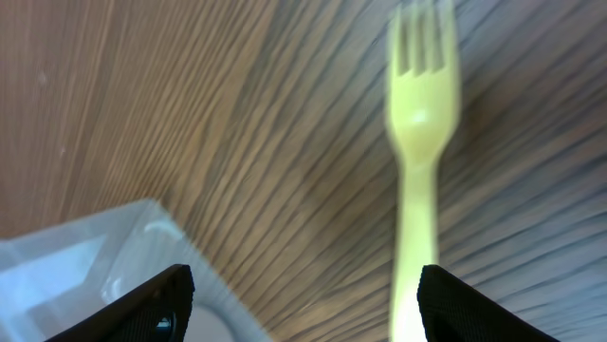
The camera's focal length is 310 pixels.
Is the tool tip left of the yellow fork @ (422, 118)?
yes
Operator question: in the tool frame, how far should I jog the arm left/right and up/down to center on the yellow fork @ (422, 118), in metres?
You'd move 0.049 m to the right and 0.038 m up.
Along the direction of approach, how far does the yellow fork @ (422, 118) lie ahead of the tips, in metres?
0.051 m from the fingertips.
